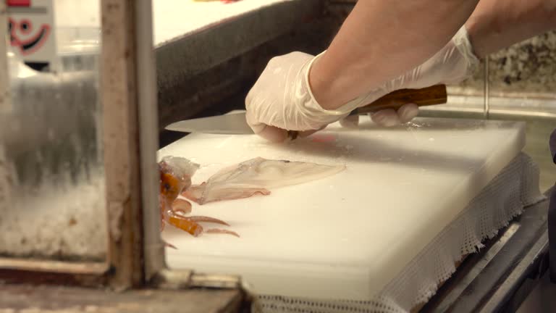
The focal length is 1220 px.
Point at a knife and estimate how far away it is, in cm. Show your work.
Position in the image: (378, 104)
Edge pixels: (167, 128), (445, 93)
Apparent size = √((445 - 167)² + (128 - 93)²) = 280 px
Real size ≈ 35.1 cm
Depth = focal length × real size / apparent size = 1220 × 35.1 / 280 = 152.9 cm
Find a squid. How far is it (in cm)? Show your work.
Position in the image: (255, 179)
Edge pixels: (182, 193), (344, 166)
Apparent size = √((344 - 182)² + (193 - 166)²) = 164 px
Real size ≈ 17.8 cm
Depth = focal length × real size / apparent size = 1220 × 17.8 / 164 = 132.4 cm
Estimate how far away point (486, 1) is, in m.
1.535
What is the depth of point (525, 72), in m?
1.954
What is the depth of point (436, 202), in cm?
125.8
